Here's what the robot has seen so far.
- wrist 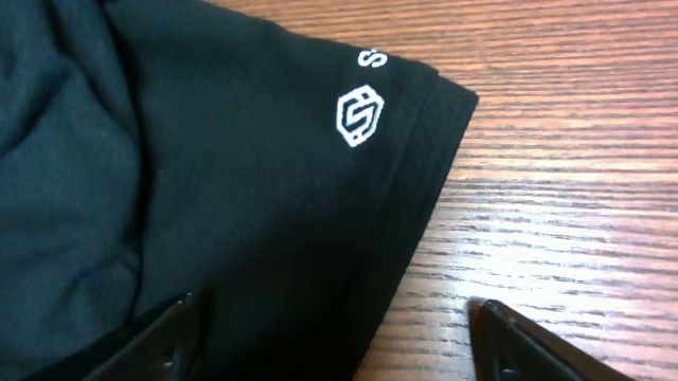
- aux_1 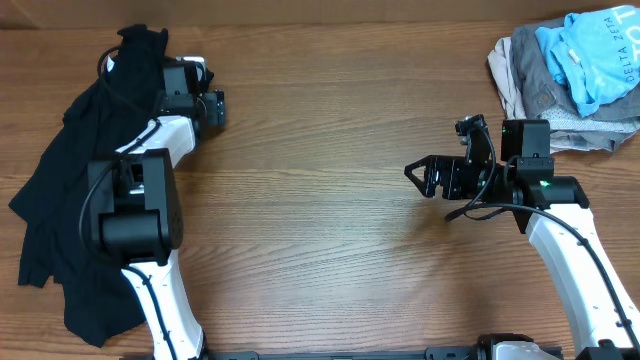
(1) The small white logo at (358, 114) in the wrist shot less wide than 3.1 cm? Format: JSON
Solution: {"estimate": true}
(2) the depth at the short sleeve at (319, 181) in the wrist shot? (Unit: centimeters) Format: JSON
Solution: {"estimate_cm": 11.1}
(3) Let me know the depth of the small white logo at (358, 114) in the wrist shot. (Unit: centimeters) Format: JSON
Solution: {"estimate_cm": 11.4}
